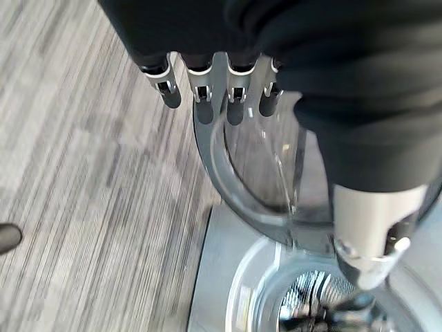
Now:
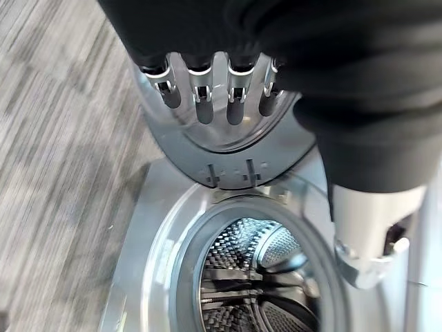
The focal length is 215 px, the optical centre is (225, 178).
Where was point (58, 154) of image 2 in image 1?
[143, 212]
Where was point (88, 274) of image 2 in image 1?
[171, 313]
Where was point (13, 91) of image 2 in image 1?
[109, 167]
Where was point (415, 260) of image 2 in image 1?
out of view
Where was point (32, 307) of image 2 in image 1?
out of view
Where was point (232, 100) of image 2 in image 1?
on the gripper
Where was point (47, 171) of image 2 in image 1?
[136, 227]
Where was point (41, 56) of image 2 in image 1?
[126, 133]
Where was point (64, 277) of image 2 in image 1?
[153, 317]
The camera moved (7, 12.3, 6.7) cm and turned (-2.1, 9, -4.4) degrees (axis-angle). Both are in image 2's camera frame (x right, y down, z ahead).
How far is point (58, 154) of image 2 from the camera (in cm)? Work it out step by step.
Match in image 1: (143, 212)
Lens distortion: small
Without the rotation = (143, 212) rotated by (2.1, -9, 4.4) degrees = (100, 198)
Parallax in y = 198 - 154 = 44 px
Pixels from centre = 198 - 178 = 20 px
Depth = (focal length · move down - pixels from centre · move ahead) / parallax = (215 · 12.3 - 20 · 6.7) / 44 = (2644.5 - 134) / 44 = 2510.5 / 44 = 57.1 cm
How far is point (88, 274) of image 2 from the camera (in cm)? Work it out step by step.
Match in image 1: (171, 313)
Lens distortion: small
Without the rotation = (171, 313) rotated by (2.1, -9, 4.4) degrees = (124, 304)
Parallax in x = 124 - 88 = 36 px
Pixels from centre = 124 - 225 = -101 px
Depth = (focal length · move right - pixels from centre · move ahead) / parallax = (215 · 7 - (-101) · 6.7) / 36 = (1505 - (-676.7)) / 36 = 2181.7 / 36 = 60.6 cm
